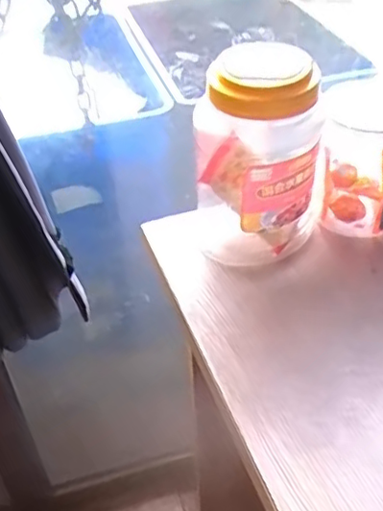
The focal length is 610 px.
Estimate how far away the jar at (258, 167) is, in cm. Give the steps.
Endpoints: (258, 42), (258, 266)
Real size ≈ 18.9 cm
Size in pixels = 266 - 42 = 224 px
Distance = focal length * real size / size in pixels = 610 * 18.9 / 224 = 51.5 cm
